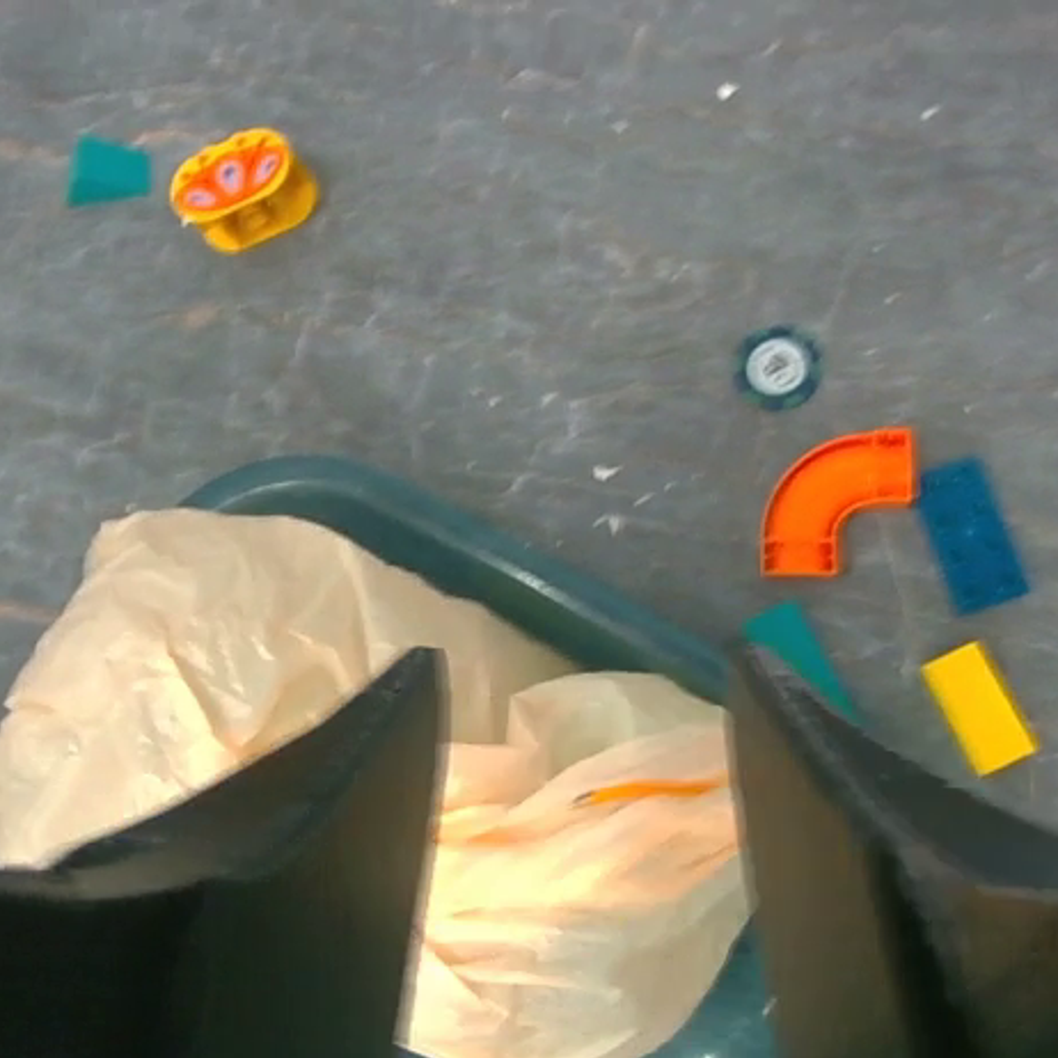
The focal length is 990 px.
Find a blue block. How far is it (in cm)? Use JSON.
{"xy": [967, 532], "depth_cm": 42.2}
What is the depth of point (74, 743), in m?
0.28
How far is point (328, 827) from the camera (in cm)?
9.1
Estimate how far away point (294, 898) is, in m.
0.08
